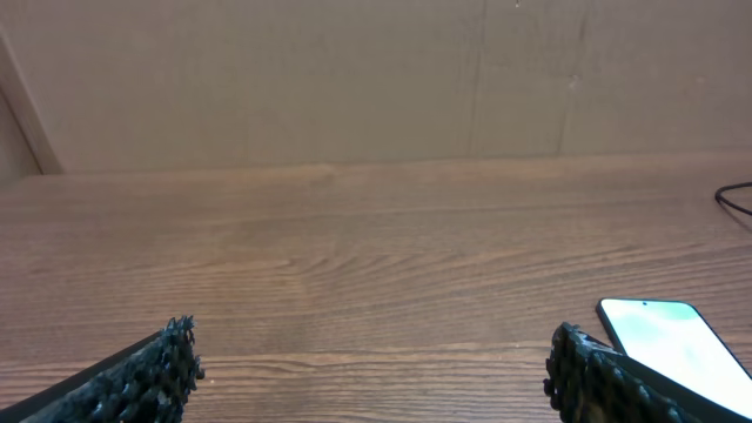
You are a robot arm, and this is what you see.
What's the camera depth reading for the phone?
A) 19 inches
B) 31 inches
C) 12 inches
C) 12 inches
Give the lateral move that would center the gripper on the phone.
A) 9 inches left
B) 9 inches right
B) 9 inches right
